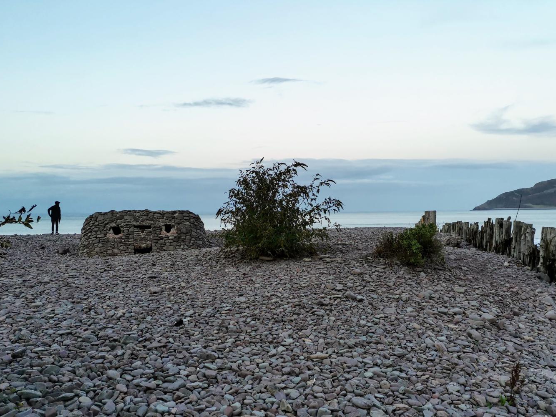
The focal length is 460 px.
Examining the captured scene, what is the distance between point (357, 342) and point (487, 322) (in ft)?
7.83

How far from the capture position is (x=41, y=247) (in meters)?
15.6

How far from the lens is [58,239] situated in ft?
56.1

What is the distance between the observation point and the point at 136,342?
18.2 ft

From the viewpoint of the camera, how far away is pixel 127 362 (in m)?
5.02

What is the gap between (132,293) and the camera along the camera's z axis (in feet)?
25.4

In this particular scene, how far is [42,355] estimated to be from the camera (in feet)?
16.4

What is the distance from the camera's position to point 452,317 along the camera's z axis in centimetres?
680

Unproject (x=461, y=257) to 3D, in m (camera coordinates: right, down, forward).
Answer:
(4.46, 1.18, 11.03)

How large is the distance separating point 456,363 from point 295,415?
2293mm

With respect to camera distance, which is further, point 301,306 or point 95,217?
point 95,217

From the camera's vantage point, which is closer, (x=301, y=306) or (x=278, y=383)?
(x=278, y=383)

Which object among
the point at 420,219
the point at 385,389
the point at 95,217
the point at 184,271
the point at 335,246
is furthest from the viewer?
the point at 420,219

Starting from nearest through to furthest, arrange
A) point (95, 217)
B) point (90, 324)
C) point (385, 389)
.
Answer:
point (385, 389)
point (90, 324)
point (95, 217)

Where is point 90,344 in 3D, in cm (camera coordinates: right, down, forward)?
(-223, 162, 544)

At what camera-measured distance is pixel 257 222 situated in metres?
10.0

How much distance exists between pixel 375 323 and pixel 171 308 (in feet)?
9.84

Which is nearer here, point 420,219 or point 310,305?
point 310,305

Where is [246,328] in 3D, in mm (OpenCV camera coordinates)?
(-418, 1587, 6020)

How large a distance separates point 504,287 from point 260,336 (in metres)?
5.56

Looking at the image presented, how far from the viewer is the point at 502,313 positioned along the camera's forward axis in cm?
743

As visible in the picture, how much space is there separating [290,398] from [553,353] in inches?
158

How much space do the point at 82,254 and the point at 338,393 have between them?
11452 mm
